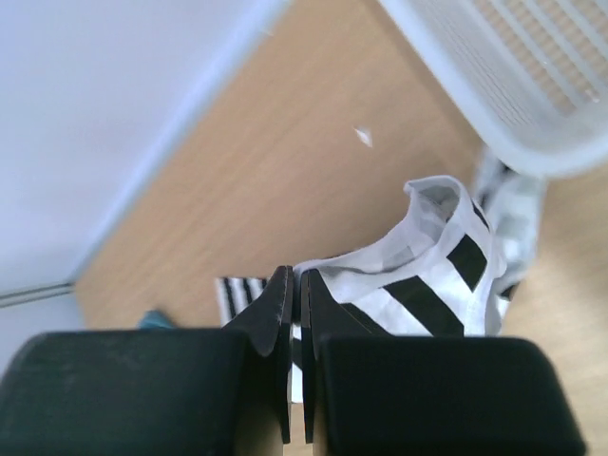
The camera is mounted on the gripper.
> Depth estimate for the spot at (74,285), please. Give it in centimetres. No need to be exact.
around 90 centimetres
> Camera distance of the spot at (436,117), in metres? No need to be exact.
around 0.36 metres
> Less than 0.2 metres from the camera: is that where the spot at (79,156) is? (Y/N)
N
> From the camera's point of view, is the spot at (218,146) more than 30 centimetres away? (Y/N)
Y
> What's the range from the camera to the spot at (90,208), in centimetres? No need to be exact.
around 67 centimetres
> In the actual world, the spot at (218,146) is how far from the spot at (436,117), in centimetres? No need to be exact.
around 32 centimetres
